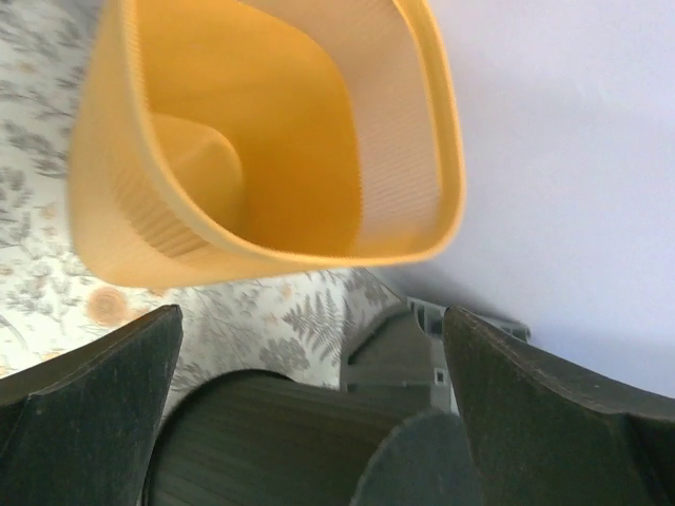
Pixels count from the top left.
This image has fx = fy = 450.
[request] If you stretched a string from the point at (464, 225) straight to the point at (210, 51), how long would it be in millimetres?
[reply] 351 millimeters.
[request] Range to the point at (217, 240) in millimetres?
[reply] 216 millimeters.
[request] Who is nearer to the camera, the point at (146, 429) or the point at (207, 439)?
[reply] The point at (146, 429).
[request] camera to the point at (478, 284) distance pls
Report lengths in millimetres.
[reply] 665 millimeters.
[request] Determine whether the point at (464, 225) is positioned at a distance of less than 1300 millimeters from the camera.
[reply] Yes.
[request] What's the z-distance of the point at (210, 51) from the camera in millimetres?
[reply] 427 millimeters.
